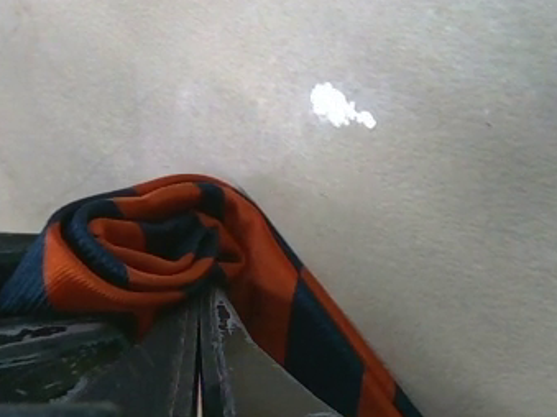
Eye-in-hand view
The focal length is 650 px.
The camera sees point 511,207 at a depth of 0.126 meters.
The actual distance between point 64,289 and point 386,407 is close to 0.072 meters.
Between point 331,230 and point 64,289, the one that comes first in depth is point 64,289.
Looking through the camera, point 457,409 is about 0.135 meters away.
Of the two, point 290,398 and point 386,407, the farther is point 386,407.
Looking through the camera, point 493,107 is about 0.127 meters away.
